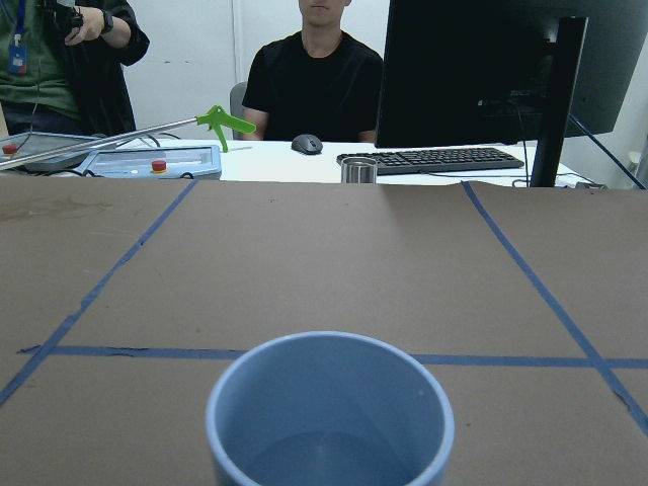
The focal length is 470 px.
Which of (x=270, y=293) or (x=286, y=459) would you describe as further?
(x=270, y=293)

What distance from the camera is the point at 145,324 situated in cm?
36.9

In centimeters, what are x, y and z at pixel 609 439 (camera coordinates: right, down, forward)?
(16.7, 11.7, 27.4)

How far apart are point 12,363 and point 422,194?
514 millimetres

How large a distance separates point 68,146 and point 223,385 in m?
1.077

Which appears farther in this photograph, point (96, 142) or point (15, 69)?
point (15, 69)

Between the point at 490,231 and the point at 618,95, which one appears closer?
the point at 490,231

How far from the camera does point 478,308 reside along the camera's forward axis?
0.401 m

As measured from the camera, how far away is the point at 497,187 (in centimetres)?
69.9

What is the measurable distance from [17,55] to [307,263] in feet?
5.048

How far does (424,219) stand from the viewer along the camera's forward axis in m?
0.584

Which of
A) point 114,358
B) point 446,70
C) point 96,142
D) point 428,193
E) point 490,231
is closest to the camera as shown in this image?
point 114,358

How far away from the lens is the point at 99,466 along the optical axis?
250 millimetres

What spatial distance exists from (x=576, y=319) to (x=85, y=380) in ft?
1.235

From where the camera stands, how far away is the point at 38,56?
150.5cm

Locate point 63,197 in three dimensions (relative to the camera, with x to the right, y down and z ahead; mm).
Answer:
(-350, -58, 625)

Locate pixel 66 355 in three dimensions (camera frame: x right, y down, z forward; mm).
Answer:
(-184, 81, 332)

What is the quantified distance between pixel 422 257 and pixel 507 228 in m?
0.143

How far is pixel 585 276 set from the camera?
45.6 cm

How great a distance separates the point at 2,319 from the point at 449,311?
0.362 metres

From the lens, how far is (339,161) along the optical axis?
45.42 inches

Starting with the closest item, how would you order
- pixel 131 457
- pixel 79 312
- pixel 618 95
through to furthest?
pixel 131 457, pixel 79 312, pixel 618 95

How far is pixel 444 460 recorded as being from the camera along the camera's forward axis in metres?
0.138
